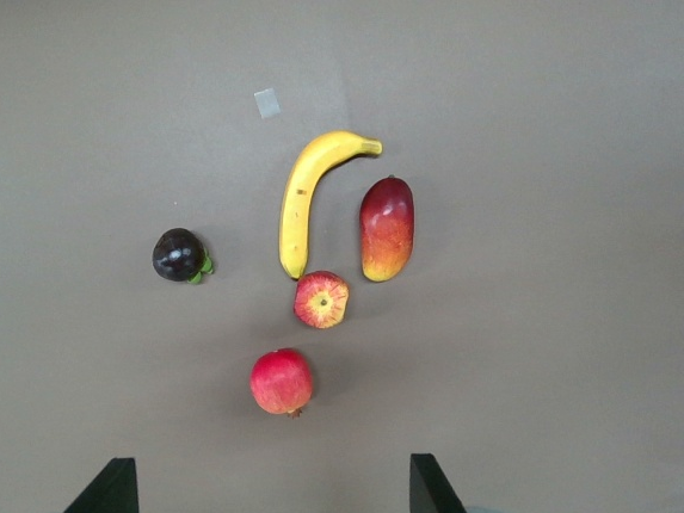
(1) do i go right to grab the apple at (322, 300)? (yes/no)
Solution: yes
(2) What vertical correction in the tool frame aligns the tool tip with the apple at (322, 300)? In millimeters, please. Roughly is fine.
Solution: up: 20 millimetres
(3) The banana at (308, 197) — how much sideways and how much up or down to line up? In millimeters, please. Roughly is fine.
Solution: right: 13 millimetres, up: 138 millimetres
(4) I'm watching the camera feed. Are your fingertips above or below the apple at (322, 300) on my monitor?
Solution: below
